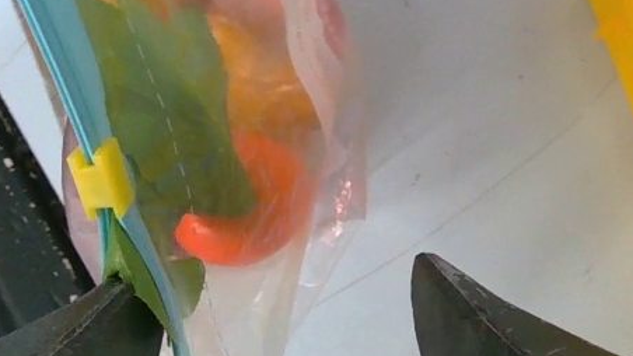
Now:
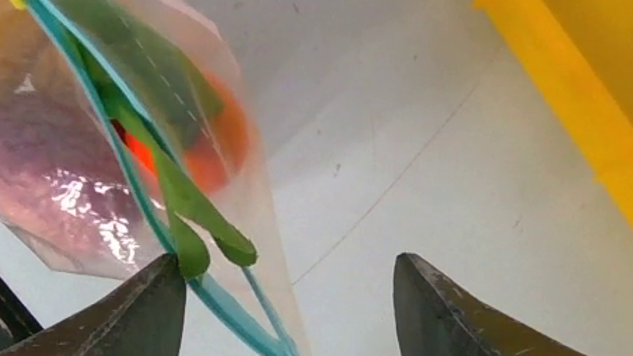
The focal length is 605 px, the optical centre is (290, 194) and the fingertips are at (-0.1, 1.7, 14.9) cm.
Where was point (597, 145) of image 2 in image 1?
out of view
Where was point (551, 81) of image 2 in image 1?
out of view
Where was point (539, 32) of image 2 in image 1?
out of view
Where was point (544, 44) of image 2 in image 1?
out of view
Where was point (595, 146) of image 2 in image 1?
out of view
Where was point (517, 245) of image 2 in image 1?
[583, 293]
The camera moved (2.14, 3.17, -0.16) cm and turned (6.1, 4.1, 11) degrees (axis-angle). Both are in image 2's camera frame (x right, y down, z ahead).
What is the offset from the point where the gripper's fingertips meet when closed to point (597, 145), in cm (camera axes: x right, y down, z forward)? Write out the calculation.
Match in image 1: out of view, so can't triangulate
Estimated depth ≈ 32.2 cm
Right of the camera ≈ 16.5 cm
Down from the camera ≈ -2.7 cm
From the fingertips = (right, down, depth) - fingertips = (16.5, -2.7, 32.2) - (-0.1, 1.7, 14.9) = (16.6, -4.4, 17.3) cm
Is that point where the fingertips would close? no
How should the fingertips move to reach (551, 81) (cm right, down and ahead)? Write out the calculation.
Match in image 1: out of view, so can't triangulate
Estimated depth ≈ 33.6 cm
Right of the camera = (x - centre x) × depth / focal length = (551 - 290) × 33.6 / 605 = 14.5 cm
Down from the camera = (y - centre y) × depth / focal length = (81 - 194) × 33.6 / 605 = -6.3 cm
From the fingertips = (right, down, depth) - fingertips = (14.5, -6.3, 33.6) - (-0.1, 1.7, 14.9) = (14.6, -8.0, 18.7) cm
Is that point where the fingertips would close? no
